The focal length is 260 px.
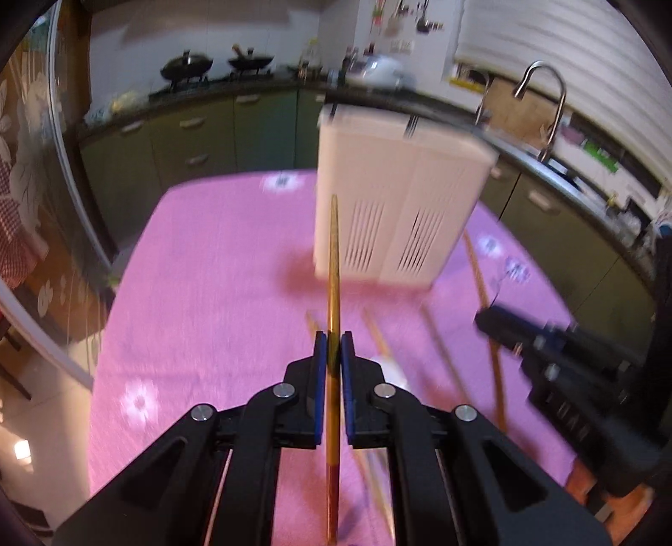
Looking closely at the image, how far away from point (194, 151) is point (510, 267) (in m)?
1.47

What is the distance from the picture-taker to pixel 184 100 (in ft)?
3.04

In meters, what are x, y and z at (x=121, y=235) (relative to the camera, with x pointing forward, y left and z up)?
(1.136, 1.255, 0.228)

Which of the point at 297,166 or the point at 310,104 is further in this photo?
the point at 297,166

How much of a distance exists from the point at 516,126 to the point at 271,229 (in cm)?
126.8

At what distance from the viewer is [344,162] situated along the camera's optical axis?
178mm

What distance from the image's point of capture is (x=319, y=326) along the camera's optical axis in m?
0.23

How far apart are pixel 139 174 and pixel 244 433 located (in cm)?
149.5

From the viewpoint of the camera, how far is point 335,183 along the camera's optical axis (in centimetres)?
19.2

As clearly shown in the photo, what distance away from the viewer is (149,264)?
25.2 centimetres

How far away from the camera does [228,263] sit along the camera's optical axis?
0.883 feet

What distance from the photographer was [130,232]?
1172 millimetres

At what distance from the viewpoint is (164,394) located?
160mm

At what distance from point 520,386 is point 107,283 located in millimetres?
1354

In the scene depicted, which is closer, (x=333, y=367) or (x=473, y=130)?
(x=333, y=367)

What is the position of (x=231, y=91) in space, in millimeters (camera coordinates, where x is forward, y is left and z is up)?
(1053, 544, 956)

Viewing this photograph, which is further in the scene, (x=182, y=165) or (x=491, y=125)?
(x=182, y=165)

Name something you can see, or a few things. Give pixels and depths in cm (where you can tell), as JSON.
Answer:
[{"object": "white utensil holder", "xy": [399, 201], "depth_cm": 20.1}, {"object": "chopstick", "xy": [334, 269]}, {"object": "desk", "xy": [199, 274], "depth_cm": 25.4}]
